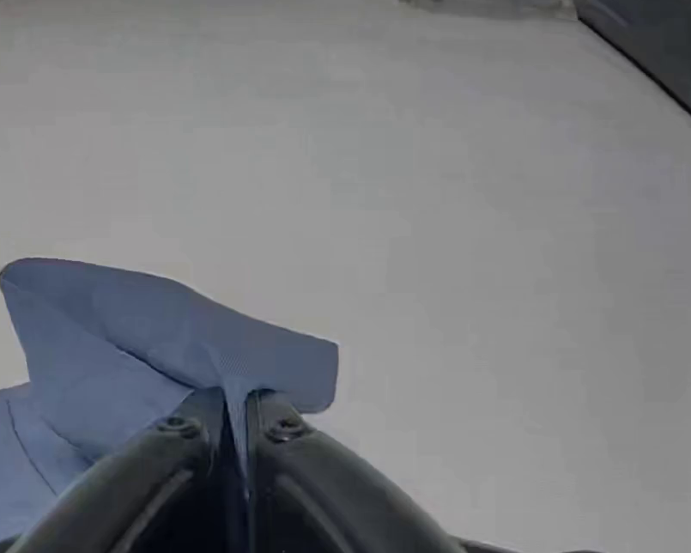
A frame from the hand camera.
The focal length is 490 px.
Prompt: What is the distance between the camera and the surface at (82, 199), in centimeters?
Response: 33.4 centimeters

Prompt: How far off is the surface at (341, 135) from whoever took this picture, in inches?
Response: 16.3 inches

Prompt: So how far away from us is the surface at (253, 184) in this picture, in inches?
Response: 14.2 inches

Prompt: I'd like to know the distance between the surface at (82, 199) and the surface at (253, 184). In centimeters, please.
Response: 13.5 centimeters

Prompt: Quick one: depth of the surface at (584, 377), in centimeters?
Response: 26.5 centimeters

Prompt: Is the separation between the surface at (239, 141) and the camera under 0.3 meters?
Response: no

